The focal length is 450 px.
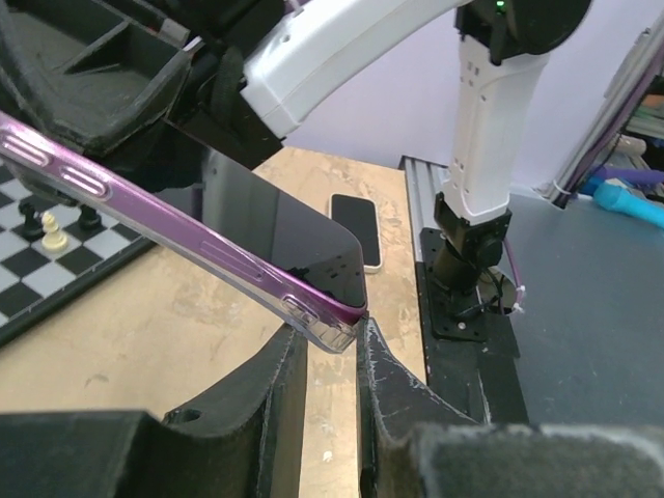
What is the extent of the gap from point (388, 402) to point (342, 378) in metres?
0.42

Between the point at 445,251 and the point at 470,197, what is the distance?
11.4 centimetres

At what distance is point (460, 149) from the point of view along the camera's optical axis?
1.466ft

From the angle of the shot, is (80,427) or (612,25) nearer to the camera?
(80,427)

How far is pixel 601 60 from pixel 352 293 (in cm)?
74.4

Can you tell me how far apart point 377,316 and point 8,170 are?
49.8 cm

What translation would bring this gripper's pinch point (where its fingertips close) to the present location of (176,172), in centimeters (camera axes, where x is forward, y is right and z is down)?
(-0.4, -4.9, -5.0)

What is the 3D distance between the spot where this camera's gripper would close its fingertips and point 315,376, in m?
0.35

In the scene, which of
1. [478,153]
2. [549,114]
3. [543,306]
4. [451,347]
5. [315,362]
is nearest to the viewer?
[478,153]

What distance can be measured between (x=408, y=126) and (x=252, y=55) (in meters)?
0.54

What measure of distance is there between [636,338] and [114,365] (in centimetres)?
66.5

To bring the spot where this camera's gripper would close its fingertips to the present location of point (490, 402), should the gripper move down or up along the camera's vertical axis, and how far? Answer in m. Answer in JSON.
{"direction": "down", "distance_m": 0.145}

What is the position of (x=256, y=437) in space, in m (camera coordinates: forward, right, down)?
(0.062, -0.010, 0.026)

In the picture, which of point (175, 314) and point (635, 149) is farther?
point (635, 149)

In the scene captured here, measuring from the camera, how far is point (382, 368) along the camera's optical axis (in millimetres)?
98

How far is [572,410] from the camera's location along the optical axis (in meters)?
0.50

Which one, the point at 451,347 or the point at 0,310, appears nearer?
the point at 0,310

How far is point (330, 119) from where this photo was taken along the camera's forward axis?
77.7 centimetres

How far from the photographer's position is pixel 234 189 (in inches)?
5.76

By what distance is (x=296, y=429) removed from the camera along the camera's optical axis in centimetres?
10.1

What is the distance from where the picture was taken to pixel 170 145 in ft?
0.52

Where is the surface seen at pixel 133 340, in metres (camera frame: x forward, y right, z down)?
(0.467, -0.204, 0.095)

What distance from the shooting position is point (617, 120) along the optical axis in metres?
0.71

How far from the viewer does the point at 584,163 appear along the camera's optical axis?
770mm

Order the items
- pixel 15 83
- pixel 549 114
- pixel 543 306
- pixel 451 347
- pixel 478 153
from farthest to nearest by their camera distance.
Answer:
pixel 549 114 > pixel 543 306 > pixel 451 347 > pixel 478 153 > pixel 15 83

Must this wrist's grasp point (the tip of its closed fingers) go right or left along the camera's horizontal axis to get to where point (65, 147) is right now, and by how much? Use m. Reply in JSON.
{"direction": "left", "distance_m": 0.067}

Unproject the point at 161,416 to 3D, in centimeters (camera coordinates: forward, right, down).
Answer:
(41.7, -15.7, 15.5)
